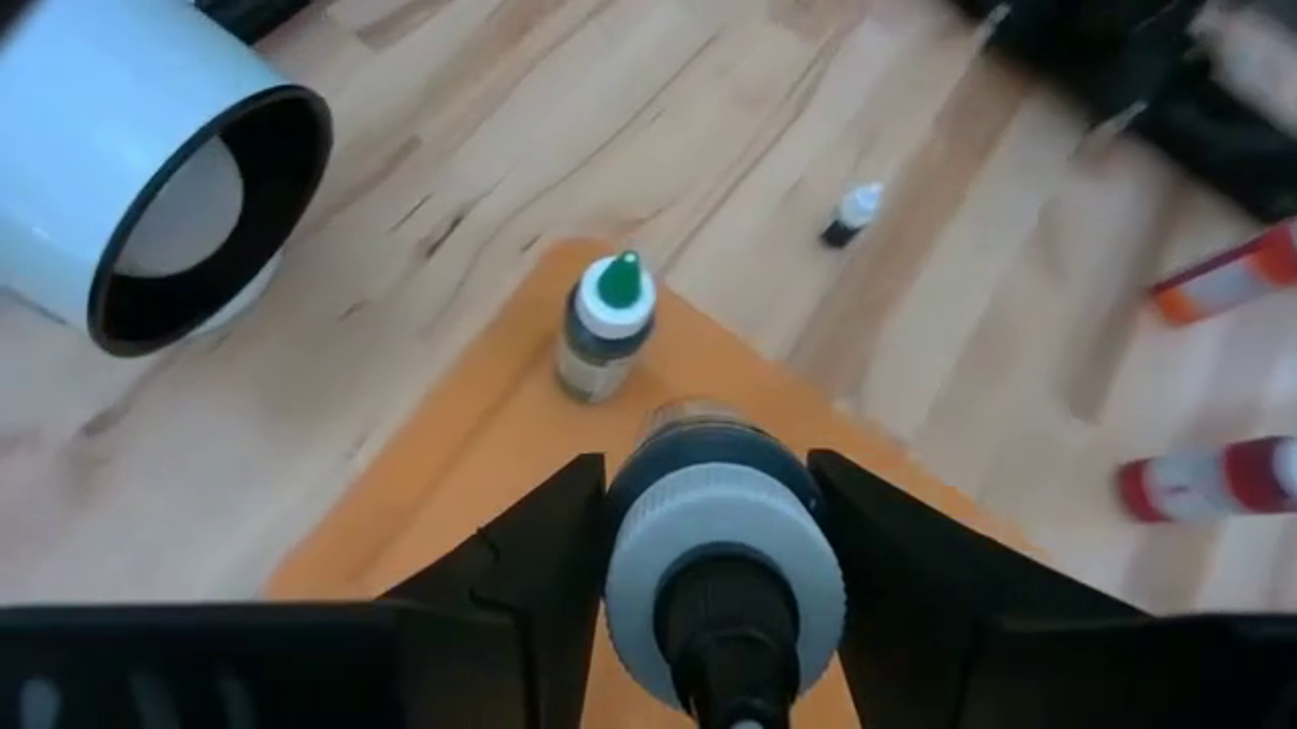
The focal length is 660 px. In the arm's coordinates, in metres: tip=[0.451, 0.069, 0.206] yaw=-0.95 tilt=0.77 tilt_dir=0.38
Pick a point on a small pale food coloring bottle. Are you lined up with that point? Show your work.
Small pale food coloring bottle: at (724, 547)
Going straight down, the gripper lands at: (713, 486)
Gap right in the image ≈ -0.009 m
Gap up in the image ≈ -0.014 m
Image right, in the arm's axes = (cos(yaw), sin(yaw)) = (cos(-0.95), sin(-0.95)) = (0.582, -0.813)
Image up, in the arm's axes = (-sin(yaw), cos(yaw)) = (0.813, 0.582)
Move = gap right × image right + gap up × image up = -0.009 × (0.582, -0.813) + (-0.014) × (0.813, 0.582) = (-0.017, -0.001) m
Target = tip + move = (0.451, 0.069) + (-0.017, -0.001) = (0.434, 0.068) m
Length of the move = √((-0.017)² + (-0.001)²) = 0.017 m
Lined up (within 0.02 m)? 0.017 < 0.02, so yes
